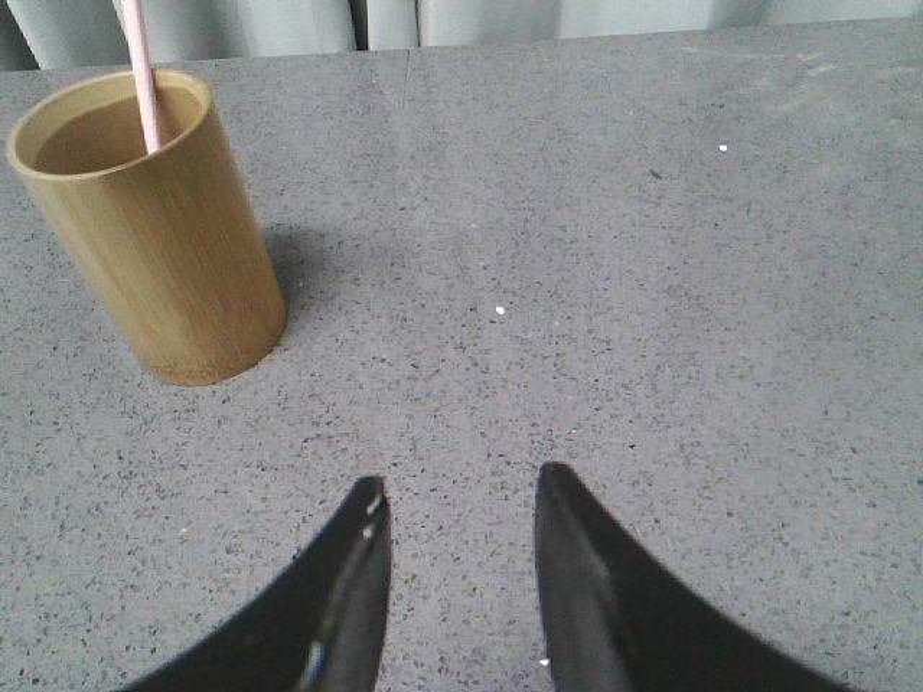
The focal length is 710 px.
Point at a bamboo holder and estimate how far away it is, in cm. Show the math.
Location: (159, 227)
Opposite edges: (84, 273), (239, 174)
Size in the image = sqrt((239 - 84)**2 + (273 - 174)**2) = 184 px
Real size ~ 7.6 cm
Depth = focal length * real size / size in the image = 710 * 7.6 / 184 = 29.3 cm
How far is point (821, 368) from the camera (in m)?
0.34
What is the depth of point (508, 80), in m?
0.54
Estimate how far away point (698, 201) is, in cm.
43.3
